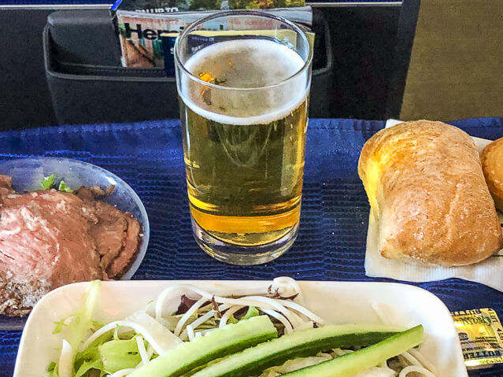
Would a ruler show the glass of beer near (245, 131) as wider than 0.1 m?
Nope.

